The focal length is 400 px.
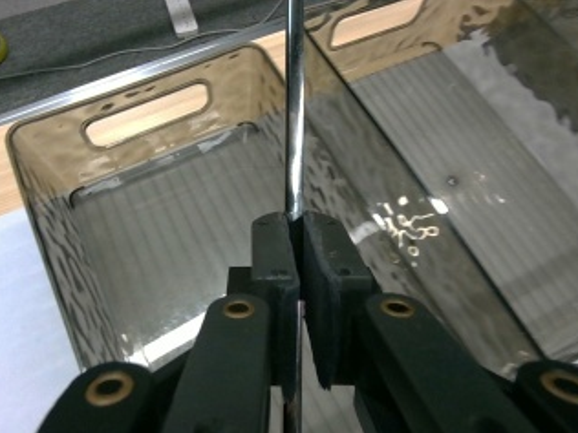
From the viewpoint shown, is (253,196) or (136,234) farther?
(253,196)

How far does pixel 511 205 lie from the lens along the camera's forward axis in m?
0.302

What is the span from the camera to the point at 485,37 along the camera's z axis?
0.321 meters

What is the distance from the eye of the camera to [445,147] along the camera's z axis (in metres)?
0.320

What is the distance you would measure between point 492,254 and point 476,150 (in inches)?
3.42

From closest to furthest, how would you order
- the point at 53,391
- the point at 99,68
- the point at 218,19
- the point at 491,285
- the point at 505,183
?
the point at 491,285 < the point at 53,391 < the point at 505,183 < the point at 99,68 < the point at 218,19

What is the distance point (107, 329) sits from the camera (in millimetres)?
222

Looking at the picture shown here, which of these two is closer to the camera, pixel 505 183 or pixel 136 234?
pixel 136 234

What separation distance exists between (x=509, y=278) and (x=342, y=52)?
0.207 m

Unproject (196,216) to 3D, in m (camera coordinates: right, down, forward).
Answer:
(-0.065, 0.000, 0.272)

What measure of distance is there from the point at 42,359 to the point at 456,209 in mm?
291

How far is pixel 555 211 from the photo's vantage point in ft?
0.997

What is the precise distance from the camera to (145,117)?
9.89 inches

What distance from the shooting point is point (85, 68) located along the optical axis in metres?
1.202

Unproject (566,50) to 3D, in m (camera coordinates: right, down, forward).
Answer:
(0.181, -0.109, 0.272)

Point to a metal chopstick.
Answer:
(295, 108)

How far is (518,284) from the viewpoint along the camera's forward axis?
0.276 metres

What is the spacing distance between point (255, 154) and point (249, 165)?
1.1 cm
